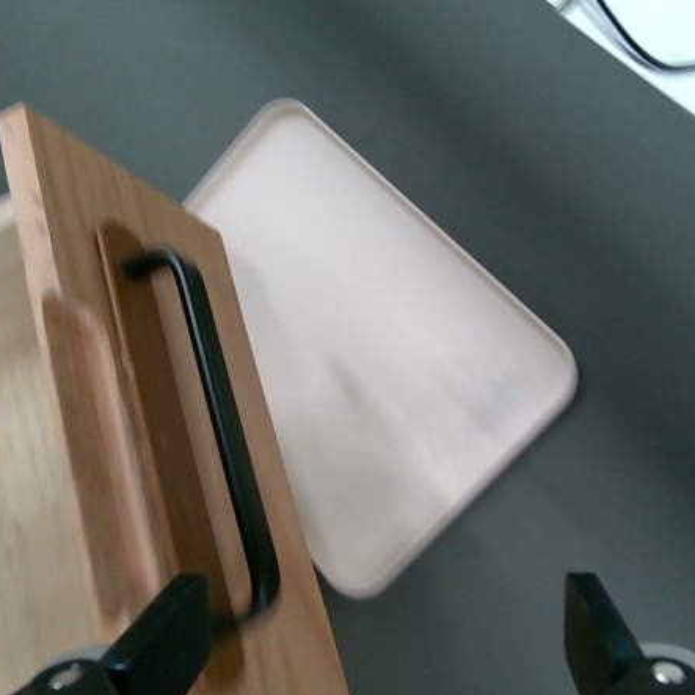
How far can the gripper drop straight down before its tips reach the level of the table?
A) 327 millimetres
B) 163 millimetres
A)
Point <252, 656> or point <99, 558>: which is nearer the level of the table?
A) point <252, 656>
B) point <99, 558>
A)
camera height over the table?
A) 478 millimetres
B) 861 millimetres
A)
